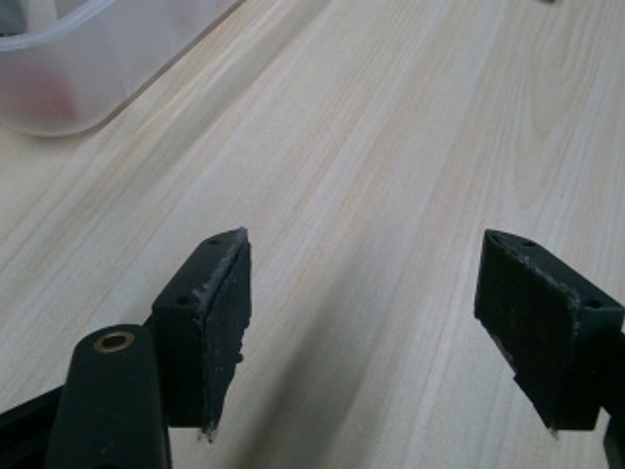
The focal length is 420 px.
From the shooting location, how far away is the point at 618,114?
0.208 m

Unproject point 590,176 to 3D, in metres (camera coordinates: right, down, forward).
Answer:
(0.127, -0.026, 0.187)

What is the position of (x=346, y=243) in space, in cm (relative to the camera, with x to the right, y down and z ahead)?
(1.3, 0.3, 15.4)

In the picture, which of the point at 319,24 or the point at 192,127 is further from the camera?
the point at 319,24

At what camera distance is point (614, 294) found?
0.534 feet

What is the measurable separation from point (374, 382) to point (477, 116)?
0.422 feet

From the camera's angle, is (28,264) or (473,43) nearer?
(28,264)

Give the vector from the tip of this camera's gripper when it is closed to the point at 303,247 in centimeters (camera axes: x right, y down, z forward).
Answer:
(-1.7, -0.2, 3.9)

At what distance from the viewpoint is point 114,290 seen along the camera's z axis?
5.32 inches

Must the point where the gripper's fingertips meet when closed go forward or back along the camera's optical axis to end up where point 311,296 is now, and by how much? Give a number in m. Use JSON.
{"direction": "forward", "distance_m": 0.032}

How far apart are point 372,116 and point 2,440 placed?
16.1 cm

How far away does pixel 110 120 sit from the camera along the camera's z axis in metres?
0.160

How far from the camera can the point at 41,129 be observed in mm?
143

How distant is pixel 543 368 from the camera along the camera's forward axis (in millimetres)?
76

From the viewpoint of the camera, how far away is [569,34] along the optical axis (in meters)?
0.229

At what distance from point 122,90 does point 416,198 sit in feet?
0.380

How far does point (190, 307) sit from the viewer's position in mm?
68

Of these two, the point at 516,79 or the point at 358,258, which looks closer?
the point at 358,258

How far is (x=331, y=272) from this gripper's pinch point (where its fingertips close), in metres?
0.038

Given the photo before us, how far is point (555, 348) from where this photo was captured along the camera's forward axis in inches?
2.84

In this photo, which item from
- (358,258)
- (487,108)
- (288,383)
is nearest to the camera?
(288,383)

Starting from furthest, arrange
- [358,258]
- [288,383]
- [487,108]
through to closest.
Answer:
[487,108] > [358,258] > [288,383]

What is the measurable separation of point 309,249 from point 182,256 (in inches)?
1.70

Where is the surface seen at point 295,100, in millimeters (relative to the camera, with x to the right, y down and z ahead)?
(-7, -56, 178)

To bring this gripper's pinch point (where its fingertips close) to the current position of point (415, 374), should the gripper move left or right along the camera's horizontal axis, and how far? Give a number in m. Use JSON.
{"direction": "right", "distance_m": 0.019}

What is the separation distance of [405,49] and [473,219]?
0.304 ft

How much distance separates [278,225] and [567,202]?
12.6cm
